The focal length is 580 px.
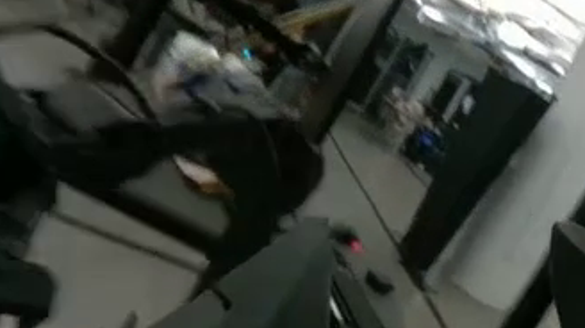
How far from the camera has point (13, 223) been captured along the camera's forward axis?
412 mm

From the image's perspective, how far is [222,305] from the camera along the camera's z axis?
0.073 meters

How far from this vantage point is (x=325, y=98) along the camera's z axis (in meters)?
1.014

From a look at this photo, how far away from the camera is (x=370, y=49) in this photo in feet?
3.270

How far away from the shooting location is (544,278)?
64.8 centimetres

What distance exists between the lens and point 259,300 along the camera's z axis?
75mm

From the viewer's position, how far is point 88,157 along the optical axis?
475mm

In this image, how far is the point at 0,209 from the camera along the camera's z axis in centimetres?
41.2

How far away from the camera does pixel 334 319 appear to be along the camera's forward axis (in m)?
1.038
